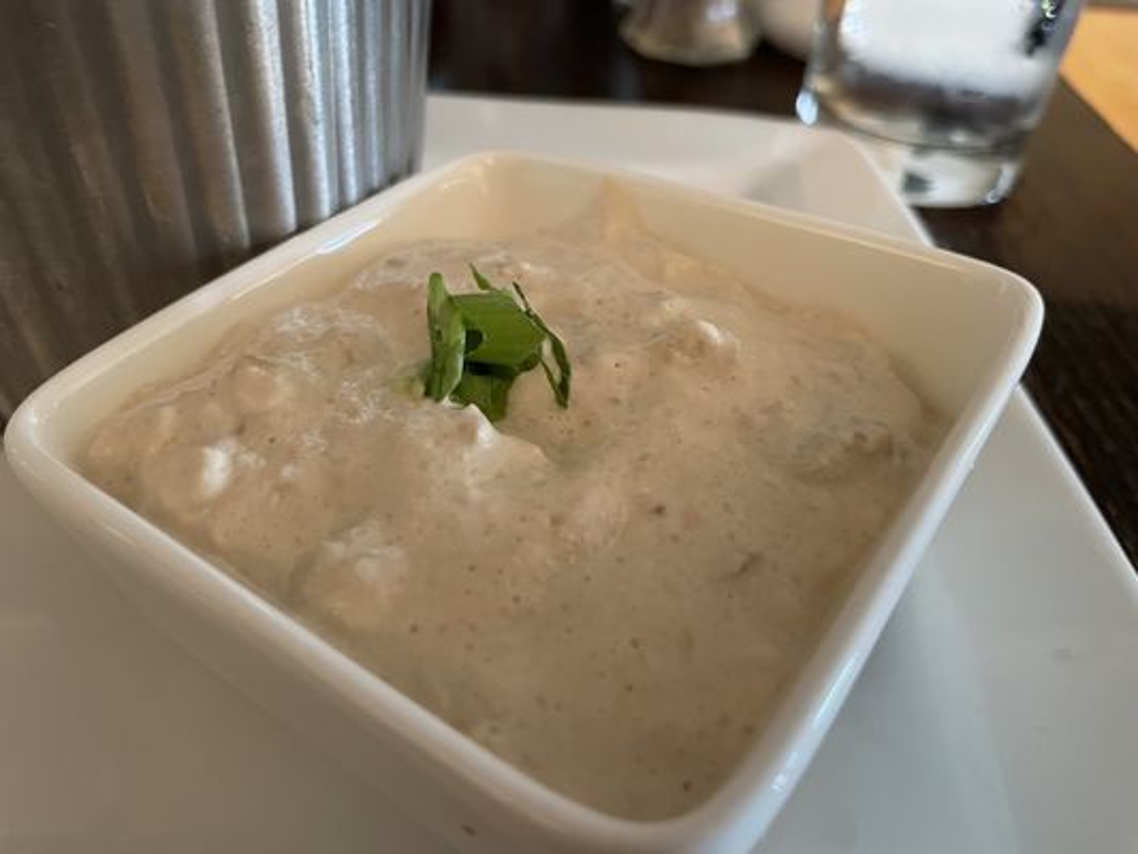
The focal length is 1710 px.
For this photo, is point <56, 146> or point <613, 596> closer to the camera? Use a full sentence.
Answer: Depth-wise, of point <56, 146> and point <613, 596>, the nearer is point <613, 596>.
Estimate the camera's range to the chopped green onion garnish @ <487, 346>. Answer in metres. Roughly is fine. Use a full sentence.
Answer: The camera sees the chopped green onion garnish @ <487, 346> at a depth of 0.16 metres.
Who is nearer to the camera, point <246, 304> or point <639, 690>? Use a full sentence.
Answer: The nearer to the camera, of point <246, 304> and point <639, 690>, is point <639, 690>.
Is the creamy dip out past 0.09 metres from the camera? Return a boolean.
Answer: True
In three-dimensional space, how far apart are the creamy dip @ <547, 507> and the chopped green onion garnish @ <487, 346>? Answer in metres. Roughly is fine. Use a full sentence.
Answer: The creamy dip @ <547, 507> and the chopped green onion garnish @ <487, 346> sit about 0.02 metres from each other.
